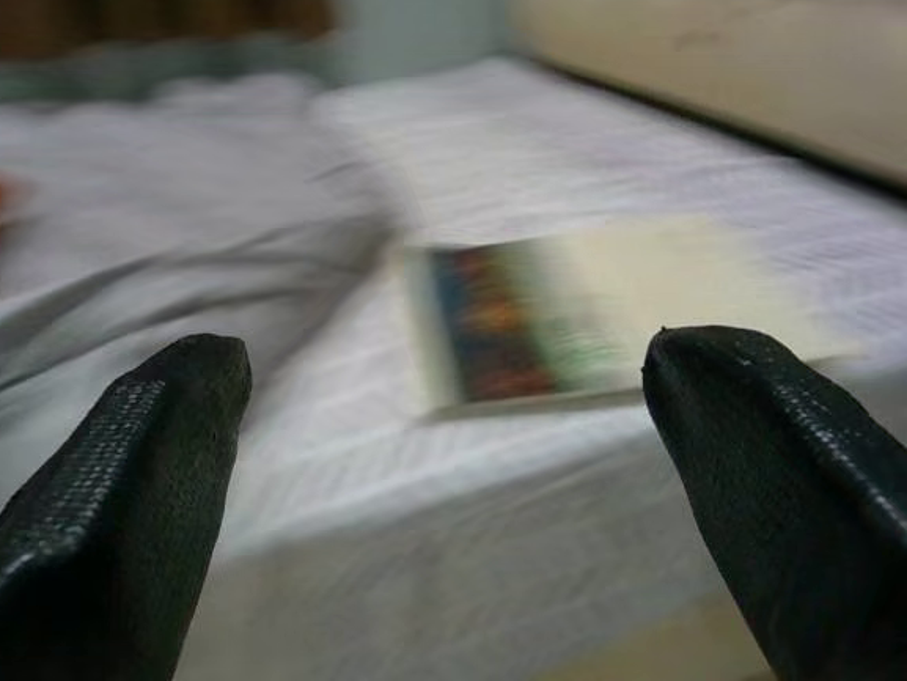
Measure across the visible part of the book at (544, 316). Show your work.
Physical size ≈ 29.6 cm
Edges: (413, 334), (784, 286)
Size in pixels = √((784 − 413)² + (334 − 286)²) = 374 px
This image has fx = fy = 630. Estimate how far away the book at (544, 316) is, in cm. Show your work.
Distance = focal length × physical size ÷ size in pixels = 630 × 29.6 ÷ 374 = 49.9 cm
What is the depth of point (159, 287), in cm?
39.3
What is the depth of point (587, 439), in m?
0.40
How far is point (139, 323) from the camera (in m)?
0.38
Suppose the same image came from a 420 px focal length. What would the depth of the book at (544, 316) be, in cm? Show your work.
Distance = focal length × physical size ÷ size in pixels = 420 × 29.6 ÷ 374 = 33.2 cm
